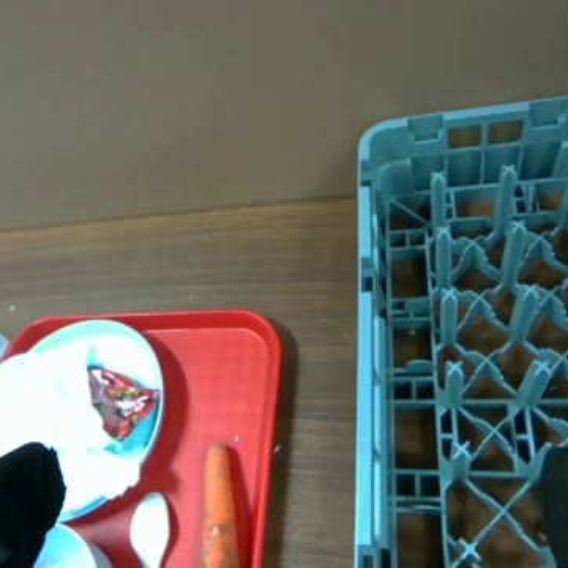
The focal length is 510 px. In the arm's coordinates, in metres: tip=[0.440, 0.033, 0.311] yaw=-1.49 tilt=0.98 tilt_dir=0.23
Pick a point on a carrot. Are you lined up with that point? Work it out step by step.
Carrot: pixel (218, 497)
Spot straight below the gripper: (389, 550)
Offset right in the image ≈ -0.131 m
Offset up in the image ≈ 0.040 m
Image right, in the arm's axes = (cos(yaw), sin(yaw)) = (cos(-1.49), sin(-1.49)) = (0.081, -0.997)
Image up, in the arm's axes = (-sin(yaw), cos(yaw)) = (0.997, 0.081)
Move = offset right × image right + offset up × image up = -0.131 × (0.081, -0.997) + 0.040 × (0.997, 0.081) = (0.029, 0.134) m
Goal = tip + move = (0.440, 0.033) + (0.029, 0.134) = (0.469, 0.167) m
Distance to move = √(0.029² + 0.134²) = 0.137 m
Lined up (within 0.02 m)? 0.137 ≥ 0.02, so no
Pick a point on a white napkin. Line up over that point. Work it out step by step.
White napkin: pixel (26, 401)
Spot straight below the gripper: (389, 550)
Offset right in the image ≈ -0.308 m
Offset up in the image ≈ 0.119 m
Image right, in the arm's axes = (cos(yaw), sin(yaw)) = (cos(-1.49), sin(-1.49)) = (0.081, -0.997)
Image up, in the arm's axes = (-sin(yaw), cos(yaw)) = (0.997, 0.081)
Move = offset right × image right + offset up × image up = -0.308 × (0.081, -0.997) + 0.119 × (0.997, 0.081) = (0.094, 0.317) m
Goal = tip + move = (0.440, 0.033) + (0.094, 0.317) = (0.534, 0.350) m
Distance to move = √(0.094² + 0.317²) = 0.331 m
Lined up before the move (within 0.02 m)? 0.331 ≥ 0.02, so no
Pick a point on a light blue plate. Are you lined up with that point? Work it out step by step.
Light blue plate: pixel (120, 352)
Spot straight below the gripper: (389, 550)
Offset right in the image ≈ -0.248 m
Offset up in the image ≈ 0.176 m
Image right, in the arm's axes = (cos(yaw), sin(yaw)) = (cos(-1.49), sin(-1.49)) = (0.081, -0.997)
Image up, in the arm's axes = (-sin(yaw), cos(yaw)) = (0.997, 0.081)
Move = offset right × image right + offset up × image up = -0.248 × (0.081, -0.997) + 0.176 × (0.997, 0.081) = (0.155, 0.262) m
Goal = tip + move = (0.440, 0.033) + (0.155, 0.262) = (0.595, 0.295) m
Distance to move = √(0.155² + 0.262²) = 0.304 m
Lined up (within 0.02 m)? 0.304 ≥ 0.02, so no
